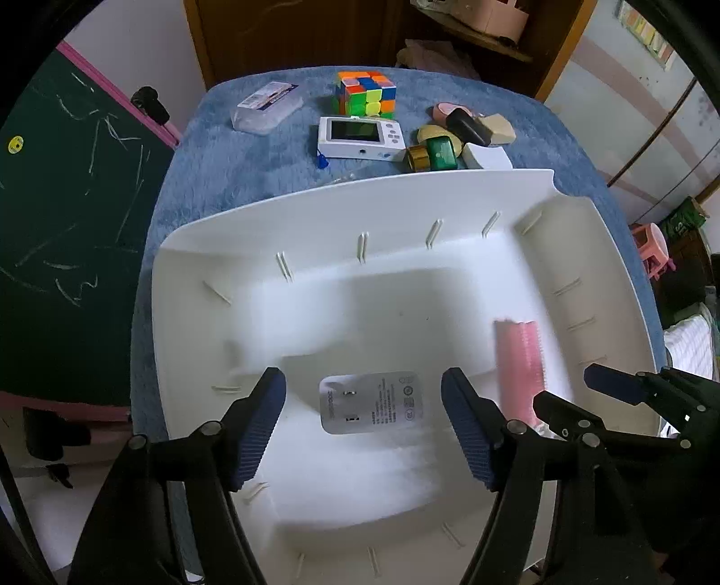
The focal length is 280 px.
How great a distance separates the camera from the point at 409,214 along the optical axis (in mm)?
180

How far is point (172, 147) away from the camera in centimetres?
38.9

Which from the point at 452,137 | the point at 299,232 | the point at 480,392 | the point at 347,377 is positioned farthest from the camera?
the point at 452,137

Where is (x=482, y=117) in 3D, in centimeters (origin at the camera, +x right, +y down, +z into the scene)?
(16.6, -24.9, 29.0)

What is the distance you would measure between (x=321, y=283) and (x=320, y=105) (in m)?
0.253

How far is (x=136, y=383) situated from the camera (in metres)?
0.172

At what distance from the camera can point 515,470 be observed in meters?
0.054

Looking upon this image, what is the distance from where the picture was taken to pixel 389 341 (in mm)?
200

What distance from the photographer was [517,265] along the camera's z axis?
229mm

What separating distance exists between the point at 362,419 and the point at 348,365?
6.4 cm

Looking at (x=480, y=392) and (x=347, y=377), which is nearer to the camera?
(x=347, y=377)

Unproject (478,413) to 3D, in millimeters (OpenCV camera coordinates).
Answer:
(39, 37, 80)

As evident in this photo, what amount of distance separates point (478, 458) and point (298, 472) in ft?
0.469

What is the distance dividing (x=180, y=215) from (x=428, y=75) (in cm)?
44.0

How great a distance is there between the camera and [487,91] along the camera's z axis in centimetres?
35.1

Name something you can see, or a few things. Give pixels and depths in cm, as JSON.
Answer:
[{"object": "blue counter", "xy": [234, 171], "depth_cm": 24.4}, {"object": "white bin", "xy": [405, 198], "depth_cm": 16.2}]

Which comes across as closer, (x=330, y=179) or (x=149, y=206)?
(x=330, y=179)

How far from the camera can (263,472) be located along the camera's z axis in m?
0.162
